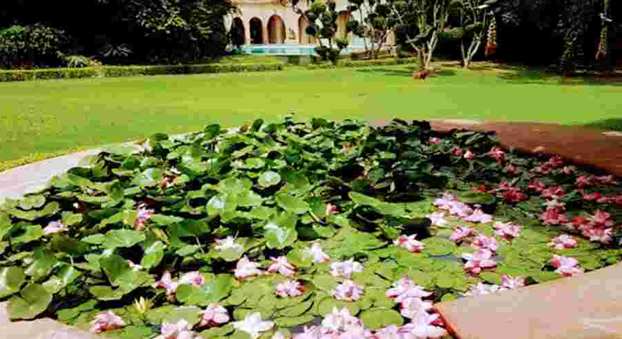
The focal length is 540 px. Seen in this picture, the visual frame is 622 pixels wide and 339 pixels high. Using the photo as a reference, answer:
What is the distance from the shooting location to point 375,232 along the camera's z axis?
3.15m

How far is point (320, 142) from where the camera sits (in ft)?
15.8

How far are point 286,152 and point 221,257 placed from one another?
1660 millimetres

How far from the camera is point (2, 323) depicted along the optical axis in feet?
6.98

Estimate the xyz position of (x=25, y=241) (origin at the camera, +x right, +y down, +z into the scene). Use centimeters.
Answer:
(-148, 37, 288)

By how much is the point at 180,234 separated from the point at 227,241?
245mm

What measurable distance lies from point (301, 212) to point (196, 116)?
5716mm

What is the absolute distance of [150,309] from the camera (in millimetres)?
2385

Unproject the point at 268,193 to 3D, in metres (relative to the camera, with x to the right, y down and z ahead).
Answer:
(-0.28, 0.16, 3.65)

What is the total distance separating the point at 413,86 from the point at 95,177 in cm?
1034

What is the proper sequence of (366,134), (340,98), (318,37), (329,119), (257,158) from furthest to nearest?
(318,37) > (340,98) > (329,119) > (366,134) > (257,158)

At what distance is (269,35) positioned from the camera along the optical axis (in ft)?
144

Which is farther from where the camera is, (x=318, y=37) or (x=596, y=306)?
(x=318, y=37)

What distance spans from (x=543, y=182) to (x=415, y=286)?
216 centimetres

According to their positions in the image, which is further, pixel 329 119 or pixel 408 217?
pixel 329 119

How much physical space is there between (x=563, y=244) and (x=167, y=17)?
18.4 meters

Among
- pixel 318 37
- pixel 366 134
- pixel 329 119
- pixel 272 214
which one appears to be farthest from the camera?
pixel 318 37

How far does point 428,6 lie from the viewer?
16.3 metres

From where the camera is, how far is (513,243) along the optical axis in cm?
300

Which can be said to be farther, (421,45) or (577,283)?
(421,45)

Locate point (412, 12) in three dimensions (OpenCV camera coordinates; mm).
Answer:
(3450, -5367, 18323)

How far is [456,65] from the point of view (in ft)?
65.8

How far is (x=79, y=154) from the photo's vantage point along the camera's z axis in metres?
5.32
